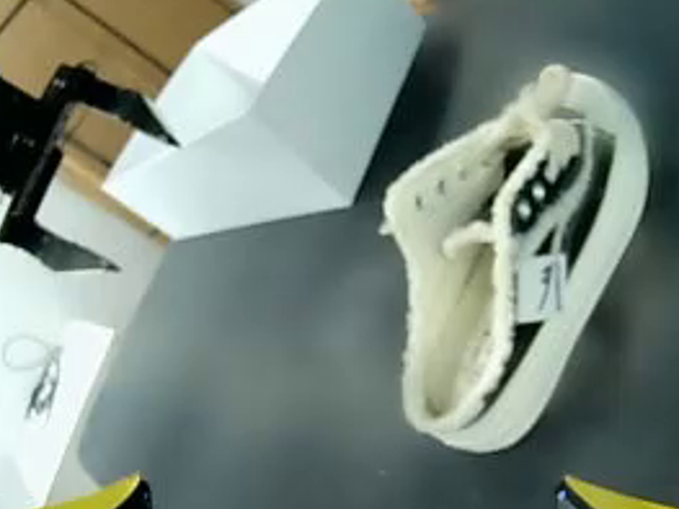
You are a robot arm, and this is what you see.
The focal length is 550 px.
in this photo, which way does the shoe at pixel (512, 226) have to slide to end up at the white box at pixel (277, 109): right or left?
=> Left.
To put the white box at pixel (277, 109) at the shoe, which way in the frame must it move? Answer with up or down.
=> Down.
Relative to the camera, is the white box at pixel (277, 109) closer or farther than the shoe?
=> Farther.
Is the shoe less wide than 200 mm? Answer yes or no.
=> Yes.
